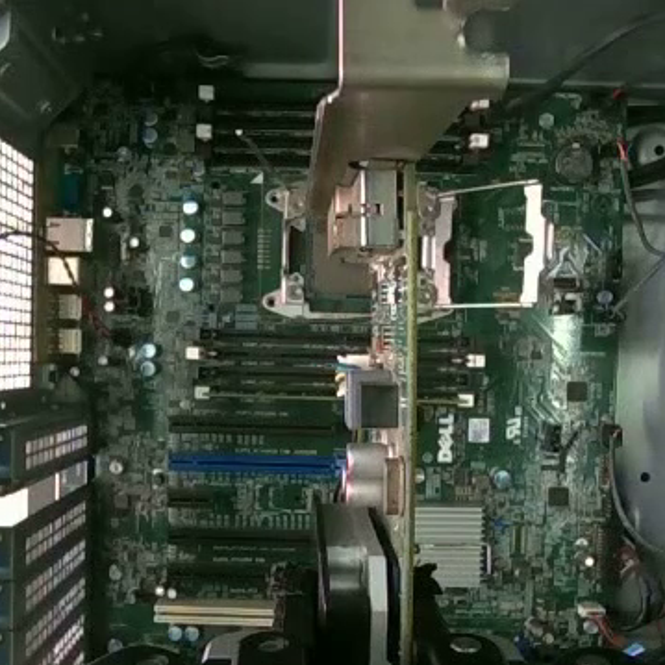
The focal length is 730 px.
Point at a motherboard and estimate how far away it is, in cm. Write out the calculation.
Position in the image: (225, 347)
Endpoints: (66, 366), (614, 378)
Apparent size = √((614 − 66)² + (378 − 366)²) = 548 px
Actual size ≈ 29.4 cm
Distance from the camera = focal length × actual size / apparent size = 730 × 29.4 / 548 = 39.2 cm
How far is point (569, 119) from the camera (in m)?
0.390
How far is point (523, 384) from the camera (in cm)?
39.3
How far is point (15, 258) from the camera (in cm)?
33.6
